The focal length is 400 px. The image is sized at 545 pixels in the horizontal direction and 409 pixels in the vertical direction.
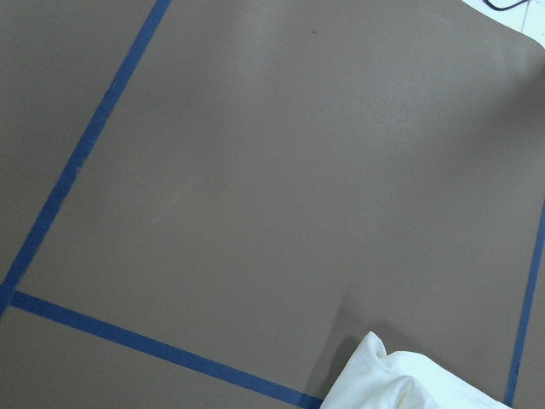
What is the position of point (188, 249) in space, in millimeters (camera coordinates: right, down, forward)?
(-61, 31, 286)

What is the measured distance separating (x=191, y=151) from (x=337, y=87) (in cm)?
13.9

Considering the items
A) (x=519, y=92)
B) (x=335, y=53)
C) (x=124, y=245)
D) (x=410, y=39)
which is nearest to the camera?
(x=124, y=245)

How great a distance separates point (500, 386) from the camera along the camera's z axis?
0.34m

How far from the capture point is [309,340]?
29.9 cm

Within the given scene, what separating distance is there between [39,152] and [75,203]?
0.04 metres

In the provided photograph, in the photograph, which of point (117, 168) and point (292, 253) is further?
point (292, 253)

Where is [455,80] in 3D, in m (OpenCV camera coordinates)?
(0.174, -0.120, 0.377)

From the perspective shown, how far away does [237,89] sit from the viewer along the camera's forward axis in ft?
1.04

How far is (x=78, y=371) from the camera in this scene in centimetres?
25.5

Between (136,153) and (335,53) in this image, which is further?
(335,53)

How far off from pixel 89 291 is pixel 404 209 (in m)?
0.25

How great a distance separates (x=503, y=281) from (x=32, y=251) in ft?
1.24

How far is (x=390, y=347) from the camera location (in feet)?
1.04

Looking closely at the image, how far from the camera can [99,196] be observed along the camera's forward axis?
10.85 inches

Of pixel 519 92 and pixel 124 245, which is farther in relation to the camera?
pixel 519 92

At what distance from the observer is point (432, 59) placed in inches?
14.73

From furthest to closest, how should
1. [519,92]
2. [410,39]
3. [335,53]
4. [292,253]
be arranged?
[519,92] → [410,39] → [335,53] → [292,253]

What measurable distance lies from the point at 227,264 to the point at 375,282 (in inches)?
4.80

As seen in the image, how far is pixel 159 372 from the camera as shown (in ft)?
0.88

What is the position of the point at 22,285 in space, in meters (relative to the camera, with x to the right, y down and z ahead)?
(-0.161, 0.051, 0.255)

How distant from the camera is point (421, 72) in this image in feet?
1.21

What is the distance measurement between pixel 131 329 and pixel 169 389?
4.8cm
